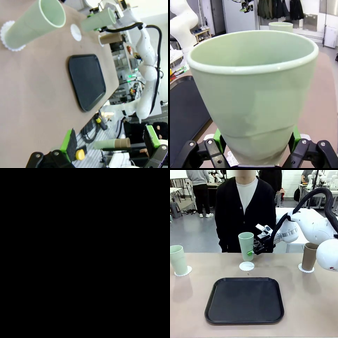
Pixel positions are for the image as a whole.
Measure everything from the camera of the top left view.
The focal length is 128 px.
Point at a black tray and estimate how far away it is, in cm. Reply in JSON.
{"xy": [86, 81], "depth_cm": 63.5}
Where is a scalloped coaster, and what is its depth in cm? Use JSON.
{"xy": [5, 34], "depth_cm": 25.5}
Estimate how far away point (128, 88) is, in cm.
248.3
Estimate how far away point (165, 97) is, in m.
4.603
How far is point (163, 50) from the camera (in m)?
4.277
